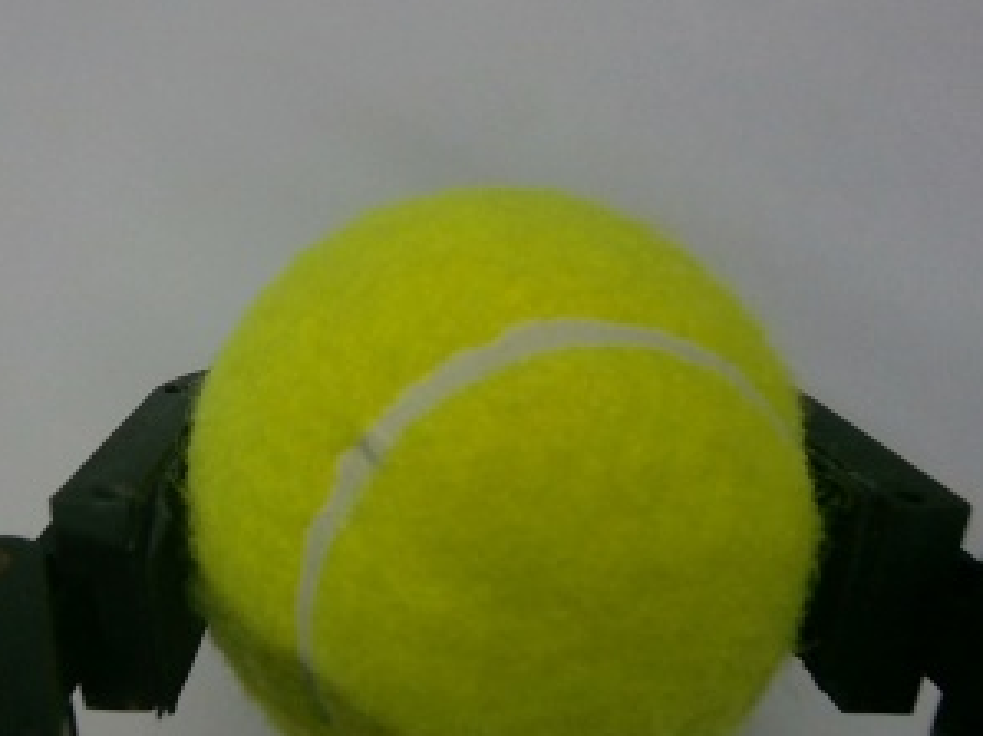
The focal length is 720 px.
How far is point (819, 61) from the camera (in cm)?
17.4
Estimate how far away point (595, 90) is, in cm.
17.5
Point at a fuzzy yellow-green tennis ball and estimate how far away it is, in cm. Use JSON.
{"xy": [506, 526], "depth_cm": 5.7}
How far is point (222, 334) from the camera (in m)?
0.160
